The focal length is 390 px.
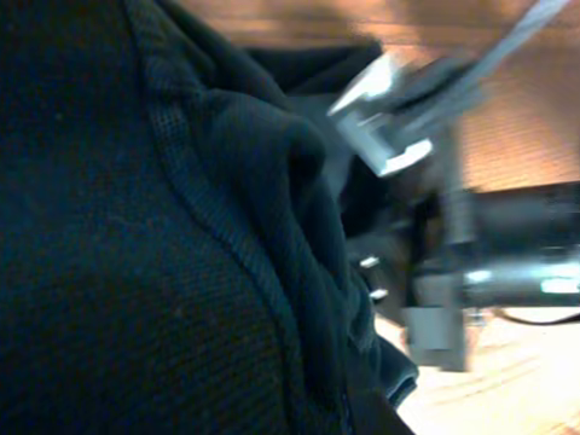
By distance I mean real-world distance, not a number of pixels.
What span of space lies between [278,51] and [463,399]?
0.32m

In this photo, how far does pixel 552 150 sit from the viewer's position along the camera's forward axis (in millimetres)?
323

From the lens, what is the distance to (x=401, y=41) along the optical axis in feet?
0.91

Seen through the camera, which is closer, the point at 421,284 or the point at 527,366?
the point at 421,284

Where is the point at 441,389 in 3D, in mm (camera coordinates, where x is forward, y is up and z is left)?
(321, -145, -127)

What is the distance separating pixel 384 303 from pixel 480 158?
0.17m

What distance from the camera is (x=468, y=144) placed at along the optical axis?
300 millimetres

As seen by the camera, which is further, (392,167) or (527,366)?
(527,366)

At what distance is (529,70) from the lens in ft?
1.01

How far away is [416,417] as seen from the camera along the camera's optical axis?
31.7cm

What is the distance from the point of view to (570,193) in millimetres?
153

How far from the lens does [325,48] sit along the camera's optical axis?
0.26 m

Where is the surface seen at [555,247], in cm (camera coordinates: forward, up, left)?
(15.1, -1.2, -10.7)

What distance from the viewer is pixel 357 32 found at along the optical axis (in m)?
0.27

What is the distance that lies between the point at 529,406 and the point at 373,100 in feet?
1.16

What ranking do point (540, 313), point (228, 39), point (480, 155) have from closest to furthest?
point (228, 39) → point (480, 155) → point (540, 313)

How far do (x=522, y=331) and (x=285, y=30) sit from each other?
1.043 ft

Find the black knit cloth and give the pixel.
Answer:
[103, 242]
